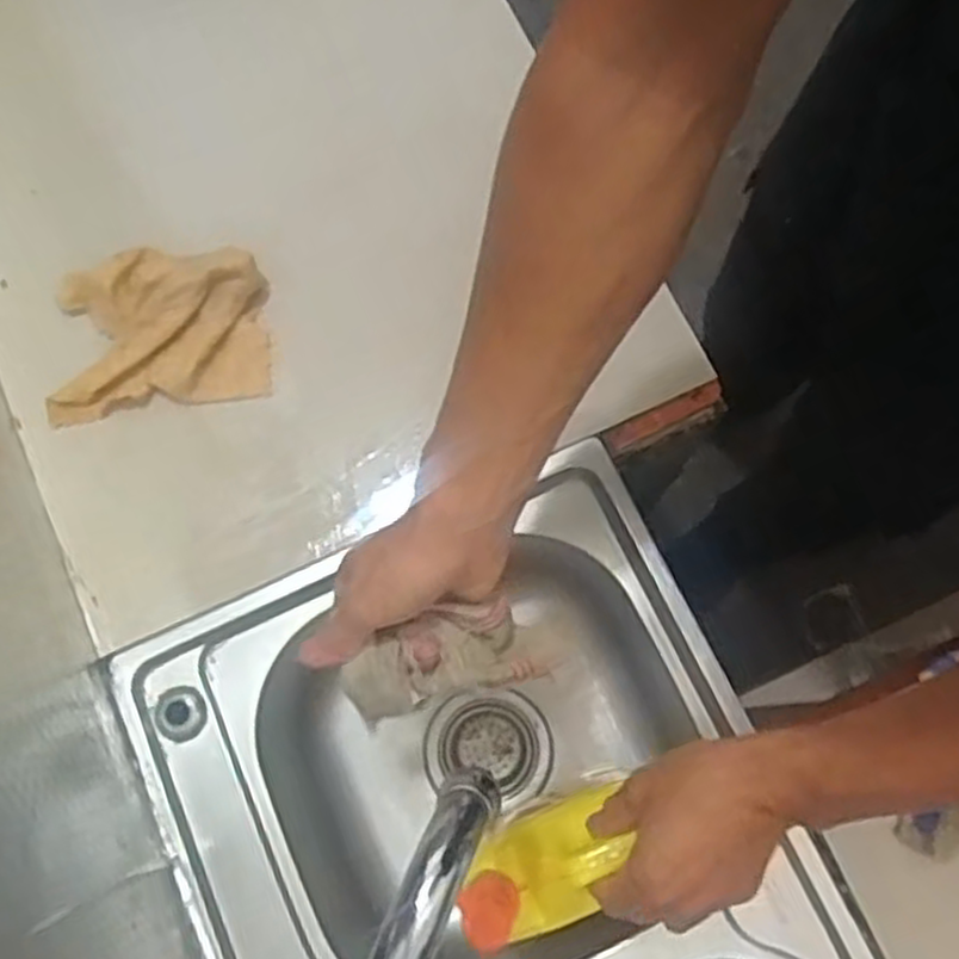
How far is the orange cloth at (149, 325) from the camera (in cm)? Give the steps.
Endpoints: (54, 392), (270, 392)
Physical span ≈ 16.7 cm
Apparent span = 270 - 54 = 216 px
Focal length ≈ 900 px
Depth = focal length · physical span / apparent span = 900 · 16.7 / 216 = 69.6 cm
